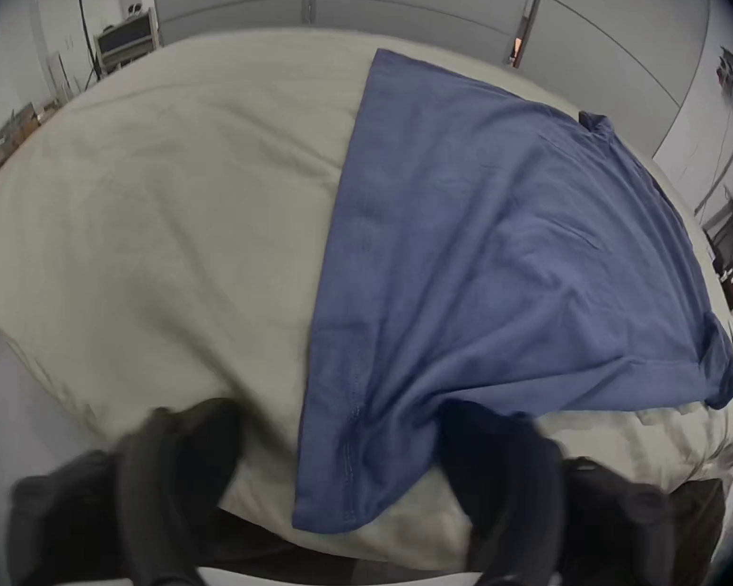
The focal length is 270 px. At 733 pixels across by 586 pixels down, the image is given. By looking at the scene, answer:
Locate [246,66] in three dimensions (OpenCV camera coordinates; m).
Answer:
(-0.140, -0.278, 0.227)

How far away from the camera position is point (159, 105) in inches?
6.86

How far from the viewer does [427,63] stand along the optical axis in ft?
0.932

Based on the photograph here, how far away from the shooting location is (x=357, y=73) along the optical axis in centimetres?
22.8

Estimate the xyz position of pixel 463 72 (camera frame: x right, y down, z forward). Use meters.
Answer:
(0.154, -0.325, 0.296)

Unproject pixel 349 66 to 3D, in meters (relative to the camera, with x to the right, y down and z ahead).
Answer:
(-0.014, -0.262, 0.238)

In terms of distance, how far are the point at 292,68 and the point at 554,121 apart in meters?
0.347

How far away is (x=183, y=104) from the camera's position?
0.572 ft

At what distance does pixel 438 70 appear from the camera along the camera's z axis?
0.273m

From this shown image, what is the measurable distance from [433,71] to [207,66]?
306 mm

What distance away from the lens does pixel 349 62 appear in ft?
0.813

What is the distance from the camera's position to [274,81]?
200mm

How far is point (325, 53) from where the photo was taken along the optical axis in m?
0.265

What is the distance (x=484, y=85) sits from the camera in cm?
27.5
